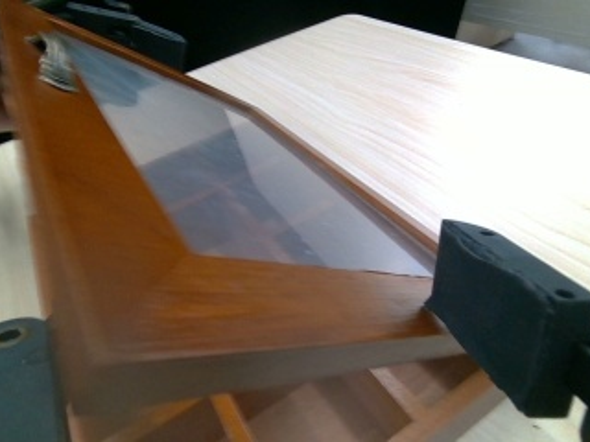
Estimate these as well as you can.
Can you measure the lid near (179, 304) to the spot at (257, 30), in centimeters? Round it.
107 cm
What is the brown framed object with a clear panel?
It is the lid of a wooden box.
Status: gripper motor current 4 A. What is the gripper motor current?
The gripper motor current is 4 A.
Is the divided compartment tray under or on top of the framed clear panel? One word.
Under
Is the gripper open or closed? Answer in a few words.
It is open.
